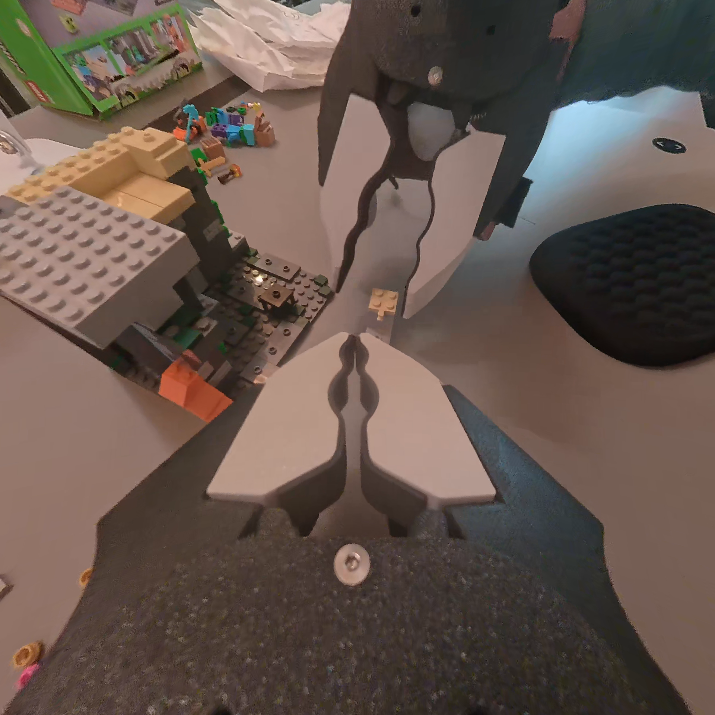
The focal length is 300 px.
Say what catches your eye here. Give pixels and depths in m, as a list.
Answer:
- green box (92,58): 0.321 m
- brick model (162,301): 0.115 m

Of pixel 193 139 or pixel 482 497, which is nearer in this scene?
pixel 482 497

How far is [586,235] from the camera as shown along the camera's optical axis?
0.235 meters

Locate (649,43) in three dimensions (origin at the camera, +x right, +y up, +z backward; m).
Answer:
(0.154, 0.166, -0.158)

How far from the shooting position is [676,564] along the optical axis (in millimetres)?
144

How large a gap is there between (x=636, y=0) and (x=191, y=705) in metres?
0.290

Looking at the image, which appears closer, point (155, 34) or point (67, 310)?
point (67, 310)

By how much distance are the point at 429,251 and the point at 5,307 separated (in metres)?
0.292

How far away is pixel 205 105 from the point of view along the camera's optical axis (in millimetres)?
374

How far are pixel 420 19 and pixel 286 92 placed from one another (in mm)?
370

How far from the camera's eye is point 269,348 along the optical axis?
0.634 feet

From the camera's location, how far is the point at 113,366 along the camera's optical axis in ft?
0.576

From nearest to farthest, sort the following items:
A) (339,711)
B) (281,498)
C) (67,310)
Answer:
(339,711) → (281,498) → (67,310)

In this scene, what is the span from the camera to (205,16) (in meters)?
0.457

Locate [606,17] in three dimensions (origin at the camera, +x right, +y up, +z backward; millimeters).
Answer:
(125, 171, -151)

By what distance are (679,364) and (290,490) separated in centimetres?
26.8

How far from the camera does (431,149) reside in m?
0.165

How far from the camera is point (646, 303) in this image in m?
0.202
